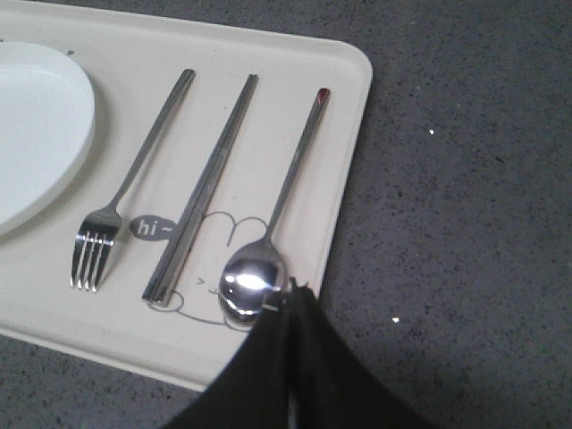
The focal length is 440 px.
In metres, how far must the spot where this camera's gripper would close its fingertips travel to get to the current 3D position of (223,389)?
0.05

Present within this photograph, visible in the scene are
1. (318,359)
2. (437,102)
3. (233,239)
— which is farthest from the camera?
(437,102)

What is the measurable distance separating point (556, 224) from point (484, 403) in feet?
0.39

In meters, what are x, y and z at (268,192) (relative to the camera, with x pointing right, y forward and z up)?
(-0.010, 0.290, 0.008)

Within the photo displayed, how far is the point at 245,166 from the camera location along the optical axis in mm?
302

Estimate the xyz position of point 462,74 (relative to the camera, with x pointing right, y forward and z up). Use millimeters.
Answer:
(136, 336, 98)

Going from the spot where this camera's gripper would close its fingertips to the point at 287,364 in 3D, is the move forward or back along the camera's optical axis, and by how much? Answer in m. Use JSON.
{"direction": "back", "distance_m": 0.033}

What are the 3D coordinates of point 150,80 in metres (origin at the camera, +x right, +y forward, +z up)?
(-0.105, 0.349, 0.097)

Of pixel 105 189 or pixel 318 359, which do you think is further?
pixel 105 189

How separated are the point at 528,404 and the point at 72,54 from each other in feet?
1.31

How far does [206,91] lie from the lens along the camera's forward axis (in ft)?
1.11

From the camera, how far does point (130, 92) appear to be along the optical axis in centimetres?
34.3

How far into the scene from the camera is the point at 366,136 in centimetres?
31.1

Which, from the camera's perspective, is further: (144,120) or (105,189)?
(144,120)

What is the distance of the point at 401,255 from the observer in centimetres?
26.3

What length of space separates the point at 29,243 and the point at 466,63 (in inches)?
13.18

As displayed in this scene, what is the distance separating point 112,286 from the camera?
26.2 cm

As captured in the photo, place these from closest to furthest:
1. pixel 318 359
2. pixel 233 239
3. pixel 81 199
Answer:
pixel 318 359 < pixel 233 239 < pixel 81 199

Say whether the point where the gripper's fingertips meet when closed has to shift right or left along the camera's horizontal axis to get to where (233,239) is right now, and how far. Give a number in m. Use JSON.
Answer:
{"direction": "left", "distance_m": 0.034}

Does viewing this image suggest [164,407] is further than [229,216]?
No

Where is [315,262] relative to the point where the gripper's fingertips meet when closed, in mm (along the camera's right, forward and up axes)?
(16, 144, -3)

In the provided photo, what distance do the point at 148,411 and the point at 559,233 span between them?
252 mm

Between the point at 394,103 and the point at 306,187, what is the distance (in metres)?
0.10

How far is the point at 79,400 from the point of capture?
232mm

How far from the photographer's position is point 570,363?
8.93 inches

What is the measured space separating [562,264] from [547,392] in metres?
0.07

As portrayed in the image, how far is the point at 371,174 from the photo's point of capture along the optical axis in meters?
0.29
